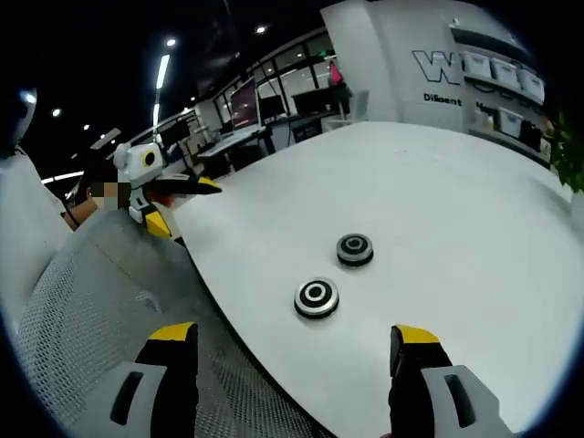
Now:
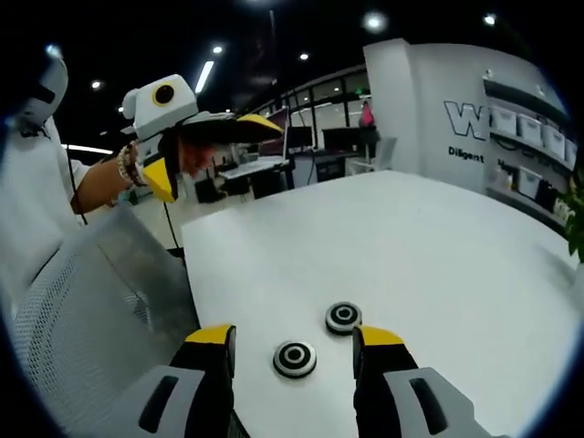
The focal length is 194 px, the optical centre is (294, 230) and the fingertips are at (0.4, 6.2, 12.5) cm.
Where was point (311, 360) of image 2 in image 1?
[333, 295]
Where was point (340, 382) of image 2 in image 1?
[367, 317]
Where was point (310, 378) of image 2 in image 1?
[335, 315]
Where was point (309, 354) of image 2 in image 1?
[330, 289]
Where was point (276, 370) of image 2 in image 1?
[299, 312]
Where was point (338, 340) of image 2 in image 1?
[352, 272]
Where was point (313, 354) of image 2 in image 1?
[334, 289]
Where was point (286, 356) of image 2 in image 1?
[306, 295]
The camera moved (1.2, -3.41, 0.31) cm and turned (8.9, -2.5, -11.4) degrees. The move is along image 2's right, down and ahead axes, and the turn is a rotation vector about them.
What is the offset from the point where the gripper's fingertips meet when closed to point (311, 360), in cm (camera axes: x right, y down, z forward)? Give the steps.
In image 1: (333, 295)
Lens distortion: too large to triangulate
Depth ≈ 15.8 cm
Right of the camera ≈ 1.6 cm
Down from the camera ≈ 12.7 cm
From the fingertips = (right, down, depth) − fingertips = (1.6, 12.7, 15.8) − (0.4, 6.2, 12.5) = (1.2, 6.5, 3.3) cm
Between the fingers? no
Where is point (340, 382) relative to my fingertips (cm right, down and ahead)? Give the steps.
In image 1: (367, 317)
Lens distortion: too large to triangulate
Depth ≈ 14.4 cm
Right of the camera ≈ 4.6 cm
Down from the camera ≈ 15.1 cm
From the fingertips = (right, down, depth) − fingertips = (4.6, 15.1, 14.4) − (0.4, 6.2, 12.5) = (4.2, 8.9, 1.9) cm
Between the fingers? no
